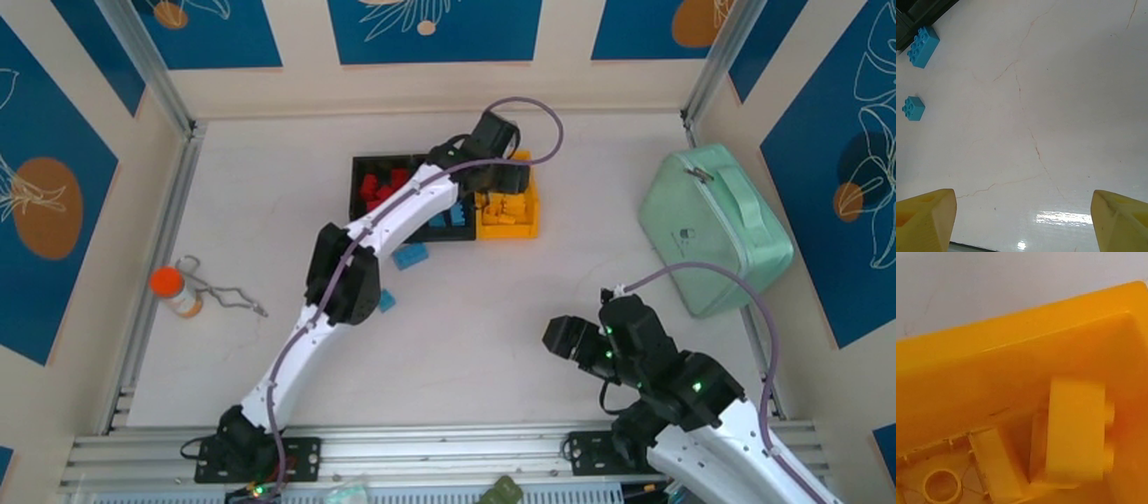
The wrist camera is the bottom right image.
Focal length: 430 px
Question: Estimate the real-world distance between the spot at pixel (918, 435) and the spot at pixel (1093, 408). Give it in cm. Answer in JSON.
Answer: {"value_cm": 6}

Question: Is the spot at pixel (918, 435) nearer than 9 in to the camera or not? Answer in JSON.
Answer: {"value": true}

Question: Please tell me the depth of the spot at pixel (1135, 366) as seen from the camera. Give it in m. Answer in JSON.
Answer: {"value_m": 0.13}

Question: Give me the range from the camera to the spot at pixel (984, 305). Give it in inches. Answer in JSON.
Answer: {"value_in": 8}

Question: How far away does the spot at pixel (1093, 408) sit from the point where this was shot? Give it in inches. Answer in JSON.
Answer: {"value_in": 6}

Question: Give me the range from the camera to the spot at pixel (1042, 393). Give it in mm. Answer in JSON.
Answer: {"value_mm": 166}

